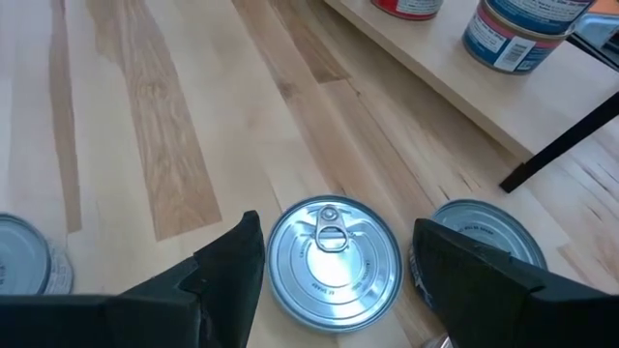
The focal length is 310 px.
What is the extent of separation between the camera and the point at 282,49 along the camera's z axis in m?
0.35

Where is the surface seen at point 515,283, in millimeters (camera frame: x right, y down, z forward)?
(40, 21, 61)

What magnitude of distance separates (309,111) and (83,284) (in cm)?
21.8

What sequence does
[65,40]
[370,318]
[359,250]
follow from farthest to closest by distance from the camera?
[65,40] > [359,250] > [370,318]

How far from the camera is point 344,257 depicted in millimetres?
194

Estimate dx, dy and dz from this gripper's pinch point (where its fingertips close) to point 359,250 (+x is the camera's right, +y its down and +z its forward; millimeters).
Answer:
(18, 29, 89)

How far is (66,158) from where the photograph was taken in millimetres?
239

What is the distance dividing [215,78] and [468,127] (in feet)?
0.85

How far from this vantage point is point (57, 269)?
0.18 meters

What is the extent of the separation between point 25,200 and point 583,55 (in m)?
0.53

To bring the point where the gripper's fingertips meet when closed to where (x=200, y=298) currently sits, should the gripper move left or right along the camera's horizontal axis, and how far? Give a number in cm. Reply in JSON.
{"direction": "left", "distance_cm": 3.2}

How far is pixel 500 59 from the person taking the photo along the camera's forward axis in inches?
11.40

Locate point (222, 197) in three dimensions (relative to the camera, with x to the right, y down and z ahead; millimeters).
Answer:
(-70, 17, 239)

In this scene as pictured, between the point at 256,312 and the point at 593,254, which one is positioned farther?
the point at 593,254

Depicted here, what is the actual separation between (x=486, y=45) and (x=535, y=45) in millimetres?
38

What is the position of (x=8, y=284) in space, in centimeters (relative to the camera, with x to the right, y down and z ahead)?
(-16.0, 5.7, 16.2)

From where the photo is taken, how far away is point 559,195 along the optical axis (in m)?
0.29

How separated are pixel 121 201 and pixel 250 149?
0.339 ft

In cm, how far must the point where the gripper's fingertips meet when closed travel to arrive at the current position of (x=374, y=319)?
9.4

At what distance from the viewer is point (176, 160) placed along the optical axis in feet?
0.82

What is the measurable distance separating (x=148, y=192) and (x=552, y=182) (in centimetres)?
35.5

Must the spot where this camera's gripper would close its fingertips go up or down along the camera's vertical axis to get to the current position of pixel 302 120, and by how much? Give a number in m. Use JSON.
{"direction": "up", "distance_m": 0.071}

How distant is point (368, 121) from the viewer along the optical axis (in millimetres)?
305

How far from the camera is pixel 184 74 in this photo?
0.30 metres

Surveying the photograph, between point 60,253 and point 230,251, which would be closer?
point 230,251

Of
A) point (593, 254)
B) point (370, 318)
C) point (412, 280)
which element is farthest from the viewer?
point (593, 254)

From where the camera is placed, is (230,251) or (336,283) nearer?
(230,251)
